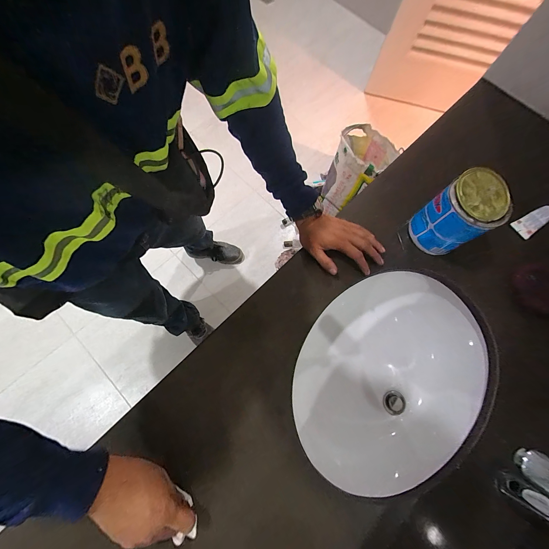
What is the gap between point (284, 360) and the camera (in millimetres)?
451

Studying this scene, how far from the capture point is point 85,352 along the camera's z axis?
1194mm

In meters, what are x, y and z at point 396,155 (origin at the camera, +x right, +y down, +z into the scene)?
(0.548, -0.534, 1.091)

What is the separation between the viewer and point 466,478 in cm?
50.2

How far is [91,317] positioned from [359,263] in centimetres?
139.5

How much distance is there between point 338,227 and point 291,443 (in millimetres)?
397

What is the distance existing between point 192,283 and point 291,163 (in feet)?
3.33

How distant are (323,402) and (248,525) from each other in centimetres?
27.7

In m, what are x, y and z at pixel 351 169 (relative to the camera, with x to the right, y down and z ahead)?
(0.347, -0.473, 1.097)

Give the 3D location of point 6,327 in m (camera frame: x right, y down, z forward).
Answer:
(-1.244, 0.246, 1.132)

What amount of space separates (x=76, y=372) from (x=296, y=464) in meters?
1.24

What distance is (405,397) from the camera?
23.87 inches

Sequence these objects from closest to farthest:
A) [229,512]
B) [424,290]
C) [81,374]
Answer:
1. [229,512]
2. [424,290]
3. [81,374]

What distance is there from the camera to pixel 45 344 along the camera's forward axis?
1.18 meters

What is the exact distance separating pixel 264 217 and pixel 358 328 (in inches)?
39.74

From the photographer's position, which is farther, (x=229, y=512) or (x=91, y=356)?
(x=91, y=356)

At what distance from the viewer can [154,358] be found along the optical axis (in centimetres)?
119.6

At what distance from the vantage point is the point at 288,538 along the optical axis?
1.226 feet

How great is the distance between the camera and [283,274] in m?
0.49

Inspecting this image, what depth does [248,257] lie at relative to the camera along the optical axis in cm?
139.0

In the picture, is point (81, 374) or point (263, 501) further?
point (81, 374)

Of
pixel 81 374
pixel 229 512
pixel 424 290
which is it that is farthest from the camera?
pixel 81 374
